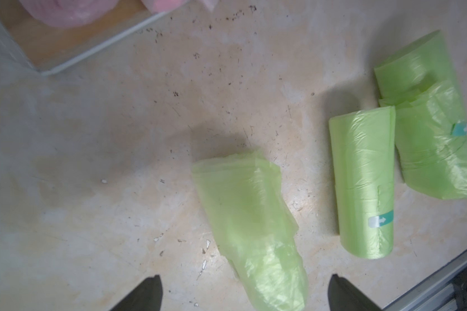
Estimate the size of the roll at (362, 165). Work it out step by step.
Physical size: about 12.4 cm
Edges: (362, 110), (362, 257)
Size in pixels = 257 - 110 = 147 px
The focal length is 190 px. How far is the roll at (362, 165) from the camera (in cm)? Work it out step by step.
Distance = focal length * physical size / size in pixels = 190 * 12.4 / 147 = 16.0 cm
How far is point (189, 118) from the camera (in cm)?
16.0
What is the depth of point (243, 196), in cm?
12.3
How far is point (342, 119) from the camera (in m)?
0.16
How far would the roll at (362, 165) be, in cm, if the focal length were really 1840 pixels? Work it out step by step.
Distance = focal length * physical size / size in pixels = 1840 * 12.4 / 147 = 155.2 cm
